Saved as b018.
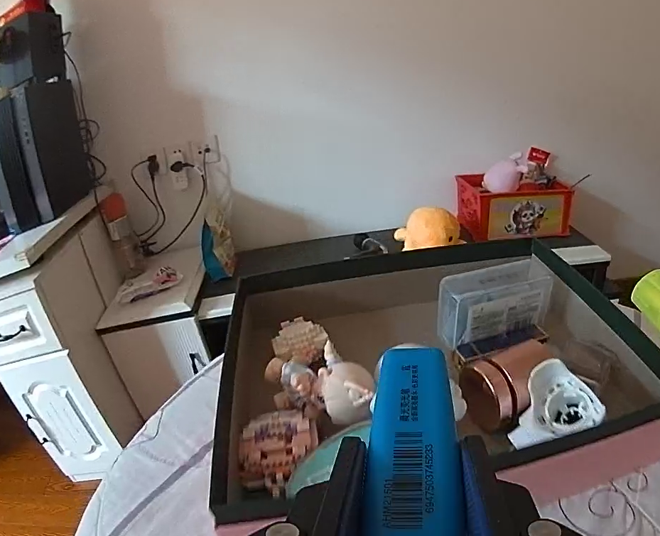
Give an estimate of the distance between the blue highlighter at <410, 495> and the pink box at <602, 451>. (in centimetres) 16.4
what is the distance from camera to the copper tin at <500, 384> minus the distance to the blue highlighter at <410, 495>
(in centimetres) 15.0
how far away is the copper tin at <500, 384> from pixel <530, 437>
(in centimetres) 3.8
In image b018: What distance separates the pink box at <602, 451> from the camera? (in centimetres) 18.6
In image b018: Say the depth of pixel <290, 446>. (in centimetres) 24.4
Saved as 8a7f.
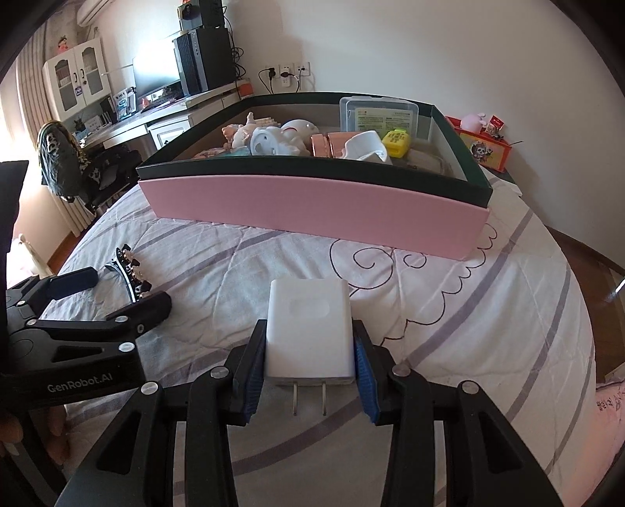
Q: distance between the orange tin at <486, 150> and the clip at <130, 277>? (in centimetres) 132.1
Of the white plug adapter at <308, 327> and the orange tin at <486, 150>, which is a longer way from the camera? orange tin
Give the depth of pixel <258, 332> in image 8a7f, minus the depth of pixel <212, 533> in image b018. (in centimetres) -11.5
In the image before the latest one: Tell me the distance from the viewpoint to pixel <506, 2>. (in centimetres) 114.8
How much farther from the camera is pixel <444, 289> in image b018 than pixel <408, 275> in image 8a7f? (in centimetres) 17.8
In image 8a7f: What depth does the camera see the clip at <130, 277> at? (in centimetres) 14.4
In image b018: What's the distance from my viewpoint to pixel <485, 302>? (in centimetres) 31.2
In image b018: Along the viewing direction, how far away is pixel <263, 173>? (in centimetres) 134.0
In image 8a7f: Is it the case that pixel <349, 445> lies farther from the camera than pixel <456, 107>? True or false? false
